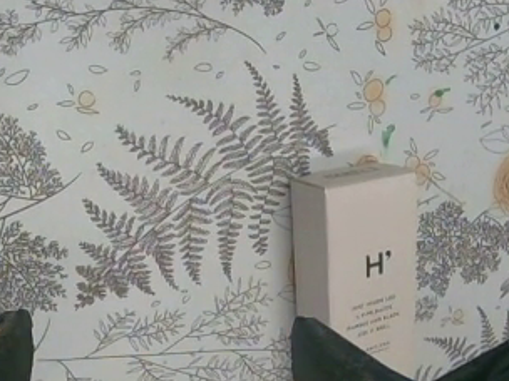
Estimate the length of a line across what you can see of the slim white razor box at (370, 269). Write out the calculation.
Actual size ≈ 6.4 cm
Opposite edges: (293, 269), (416, 269)
Size in the image = 416 - 293 = 123 px
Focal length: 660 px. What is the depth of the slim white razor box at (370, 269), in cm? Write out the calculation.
Distance from the camera = focal length · actual size / size in the image = 660 · 6.4 / 123 = 34.3 cm
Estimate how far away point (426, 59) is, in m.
0.356
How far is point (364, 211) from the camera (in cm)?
32.5
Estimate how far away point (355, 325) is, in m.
0.341
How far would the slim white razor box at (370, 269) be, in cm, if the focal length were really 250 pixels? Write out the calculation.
Distance from the camera = focal length · actual size / size in the image = 250 · 6.4 / 123 = 13.0 cm
